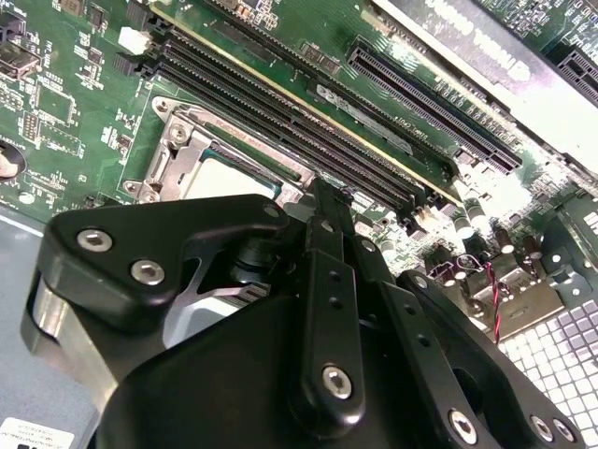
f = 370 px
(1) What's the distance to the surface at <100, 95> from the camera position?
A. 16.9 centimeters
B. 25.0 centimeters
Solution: A.
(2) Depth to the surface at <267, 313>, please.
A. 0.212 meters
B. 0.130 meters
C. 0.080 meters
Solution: C.
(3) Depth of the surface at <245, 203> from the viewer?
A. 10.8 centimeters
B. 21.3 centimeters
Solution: A.
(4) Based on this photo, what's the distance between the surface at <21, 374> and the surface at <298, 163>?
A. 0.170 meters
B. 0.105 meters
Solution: A.
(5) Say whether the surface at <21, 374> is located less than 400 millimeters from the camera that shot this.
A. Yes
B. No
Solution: A.
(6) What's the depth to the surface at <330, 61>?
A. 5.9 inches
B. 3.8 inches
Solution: A.
